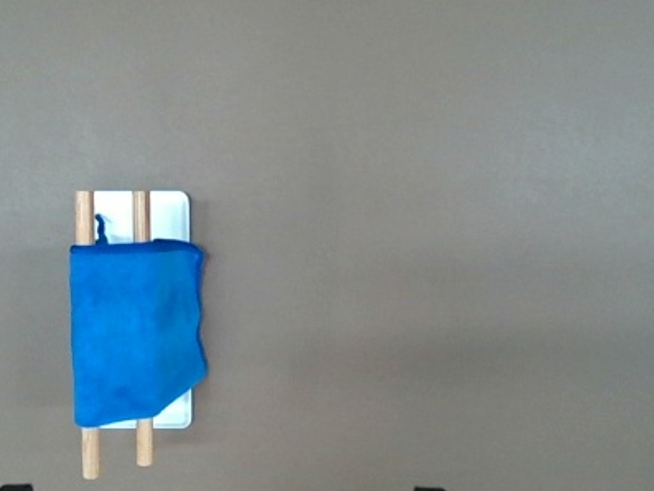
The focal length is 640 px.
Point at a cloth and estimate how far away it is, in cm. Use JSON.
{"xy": [139, 356], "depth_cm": 53.9}
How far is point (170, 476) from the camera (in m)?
0.67
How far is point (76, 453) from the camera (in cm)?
66.6
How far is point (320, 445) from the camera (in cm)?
66.6
